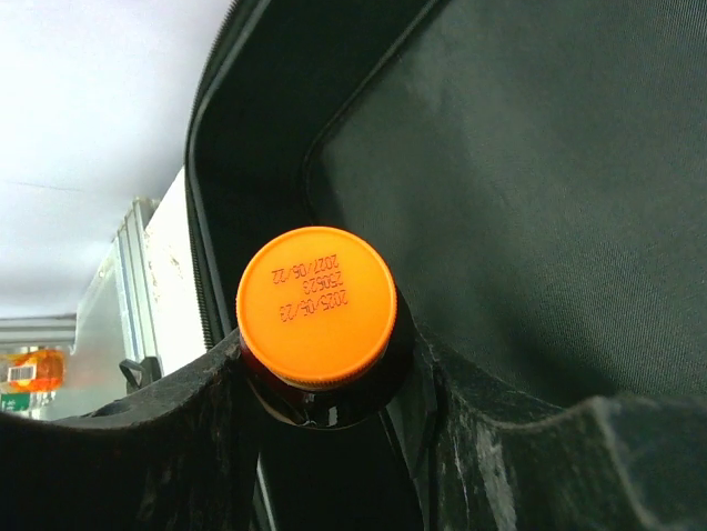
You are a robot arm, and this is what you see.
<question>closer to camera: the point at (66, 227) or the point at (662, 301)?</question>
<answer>The point at (662, 301)</answer>
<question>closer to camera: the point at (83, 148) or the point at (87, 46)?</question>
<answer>The point at (87, 46)</answer>
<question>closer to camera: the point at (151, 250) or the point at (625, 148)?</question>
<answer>The point at (625, 148)</answer>
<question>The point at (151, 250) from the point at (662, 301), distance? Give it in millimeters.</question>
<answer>Around 466 millimeters</answer>
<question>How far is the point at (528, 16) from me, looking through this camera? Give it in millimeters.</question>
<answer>Around 176 millimeters</answer>
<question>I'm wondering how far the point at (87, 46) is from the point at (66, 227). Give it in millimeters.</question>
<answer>Around 245 millimeters</answer>
